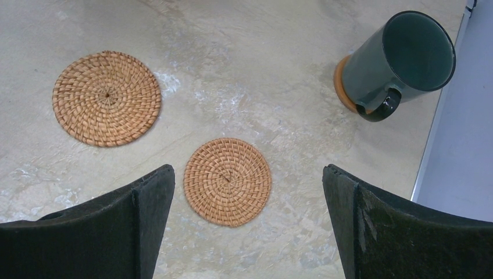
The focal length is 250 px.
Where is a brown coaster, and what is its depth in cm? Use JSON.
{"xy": [107, 93], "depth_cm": 27.1}
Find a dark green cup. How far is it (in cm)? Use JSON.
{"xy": [406, 39], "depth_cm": 29.8}
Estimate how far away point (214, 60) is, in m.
0.309
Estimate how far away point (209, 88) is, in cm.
30.2
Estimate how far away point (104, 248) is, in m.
0.078
